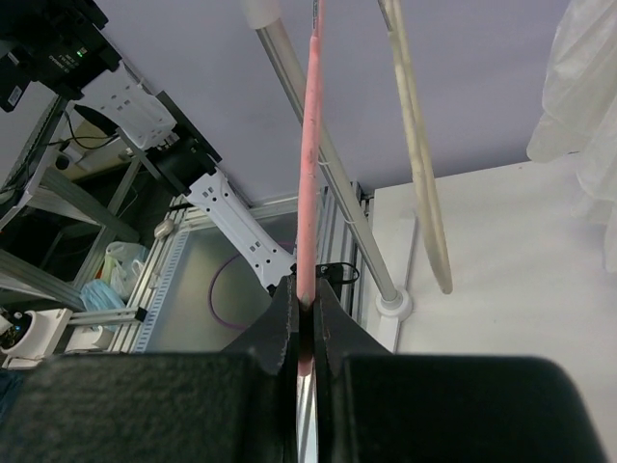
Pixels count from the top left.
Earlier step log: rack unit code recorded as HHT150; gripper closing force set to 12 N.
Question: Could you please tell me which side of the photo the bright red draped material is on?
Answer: It's white, and on the right.

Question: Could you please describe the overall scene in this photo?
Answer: A dark gripper at the bottom of the view is at a thin pink bar that runs up the middle of the photo, with a cream-coloured strip hanging to its right. Behind them are a pale upright pole, a white surface and some white draped material. On the left, a black and white robot arm reaches over a metal-framed area with assorted items beside it.

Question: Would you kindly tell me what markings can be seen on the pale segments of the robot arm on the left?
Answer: They have small dark dots on them.

Question: How far from the camera would you say the spot at pixel <369, 351> is? Answer in a sentence.
Answer: The distance between the lens and the spot at pixel <369, 351> is 0.078 m.

Question: Distance of the thin pink bar at <308, 193> relative to the spot at pixel <512, 343>? Answer in a sentence.
Answer: The segment joining the spot at pixel <512, 343> and the thin pink bar at <308, 193> has a length of 0.523 m.

Question: Can you tell how far the spot at pixel <512, 343> is from the camera? Answer in a sentence.
Answer: From where the picture was taken, the spot at pixel <512, 343> is about 0.532 m away.

Question: the thin pink bar at <308, 193> further from lens than the spot at pixel <90, 274>
Answer: no

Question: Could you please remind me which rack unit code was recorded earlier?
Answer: The rack unit code recorded earlier was HHT150.

